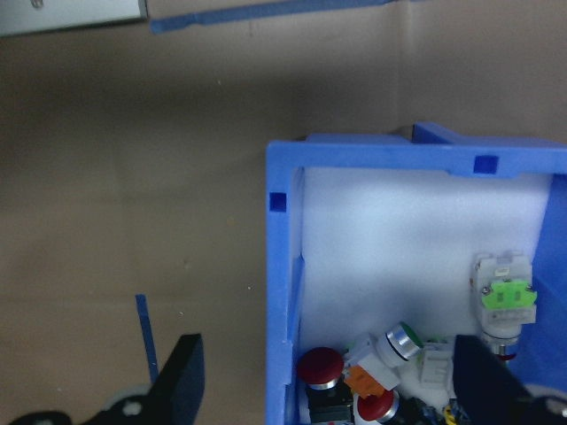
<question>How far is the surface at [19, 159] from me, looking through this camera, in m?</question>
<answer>approx. 0.377 m</answer>
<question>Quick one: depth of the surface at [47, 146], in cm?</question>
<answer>approx. 37.0 cm</answer>
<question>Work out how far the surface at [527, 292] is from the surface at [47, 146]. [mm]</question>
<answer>approx. 430 mm</answer>
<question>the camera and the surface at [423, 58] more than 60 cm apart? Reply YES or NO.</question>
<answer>NO</answer>
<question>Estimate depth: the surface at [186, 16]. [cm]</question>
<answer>approx. 32.2 cm</answer>
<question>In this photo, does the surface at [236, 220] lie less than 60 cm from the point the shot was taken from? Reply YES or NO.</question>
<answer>YES</answer>
